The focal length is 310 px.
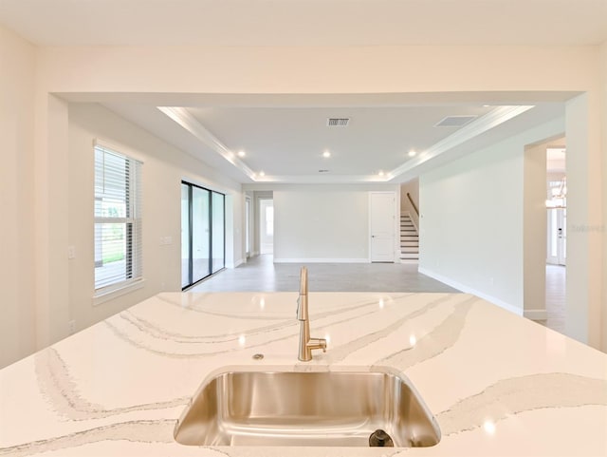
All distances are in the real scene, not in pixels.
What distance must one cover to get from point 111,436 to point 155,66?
2648 mm

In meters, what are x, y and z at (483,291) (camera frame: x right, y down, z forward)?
(2.99, 1.04, 5.21)

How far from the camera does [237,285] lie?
21.1 feet

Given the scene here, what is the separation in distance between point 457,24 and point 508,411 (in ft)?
7.98

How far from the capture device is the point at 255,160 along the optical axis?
7.02 metres

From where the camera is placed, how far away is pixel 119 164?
12.2 feet

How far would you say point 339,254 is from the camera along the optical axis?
994 cm

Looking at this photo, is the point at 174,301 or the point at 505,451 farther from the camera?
the point at 174,301

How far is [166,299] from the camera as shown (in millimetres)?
1775

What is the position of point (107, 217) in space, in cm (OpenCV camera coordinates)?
(-218, -13, 347)

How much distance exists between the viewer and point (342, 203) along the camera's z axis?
32.3 feet

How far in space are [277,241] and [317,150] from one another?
14.9 feet

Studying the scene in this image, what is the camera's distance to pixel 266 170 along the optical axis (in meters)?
8.53

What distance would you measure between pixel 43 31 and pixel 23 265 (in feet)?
5.66

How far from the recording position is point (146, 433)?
0.67m

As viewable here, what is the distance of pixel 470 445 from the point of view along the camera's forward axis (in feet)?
2.07

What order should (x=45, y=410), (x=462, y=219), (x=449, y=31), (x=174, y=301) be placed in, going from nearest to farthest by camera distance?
1. (x=45, y=410)
2. (x=174, y=301)
3. (x=449, y=31)
4. (x=462, y=219)

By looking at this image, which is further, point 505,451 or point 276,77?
point 276,77

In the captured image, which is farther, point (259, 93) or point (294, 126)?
point (294, 126)

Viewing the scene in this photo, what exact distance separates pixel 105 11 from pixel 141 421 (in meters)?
2.50

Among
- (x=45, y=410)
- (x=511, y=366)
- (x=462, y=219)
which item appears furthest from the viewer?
(x=462, y=219)

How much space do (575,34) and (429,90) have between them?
109cm

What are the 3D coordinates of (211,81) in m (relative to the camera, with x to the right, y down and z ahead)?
(-0.73, -1.18, 2.51)
